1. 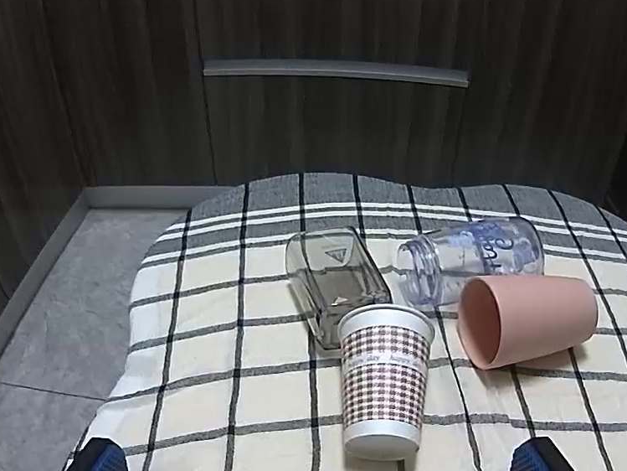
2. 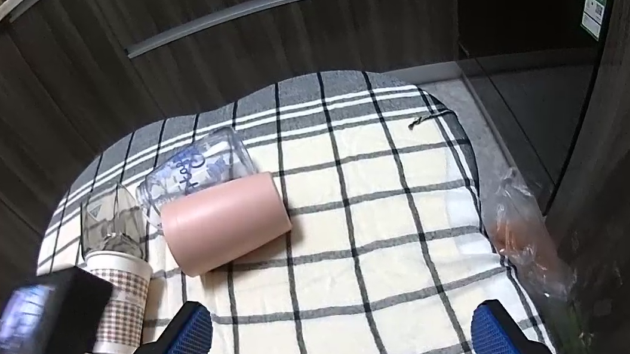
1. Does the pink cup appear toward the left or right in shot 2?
Left
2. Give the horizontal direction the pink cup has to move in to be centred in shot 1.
Left
